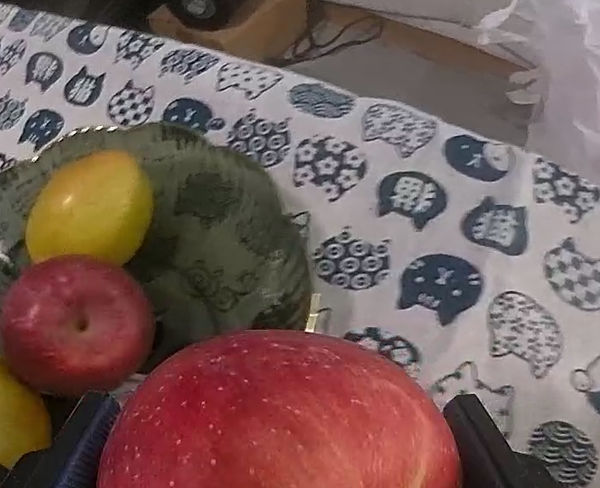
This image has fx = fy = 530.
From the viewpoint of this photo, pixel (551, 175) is 27 centimetres away.
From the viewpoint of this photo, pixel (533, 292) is 24 centimetres away.
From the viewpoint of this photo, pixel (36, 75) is 39 centimetres away.
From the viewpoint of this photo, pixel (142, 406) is 9 centimetres away.
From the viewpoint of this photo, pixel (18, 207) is 31 centimetres away.
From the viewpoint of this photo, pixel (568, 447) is 21 centimetres away.
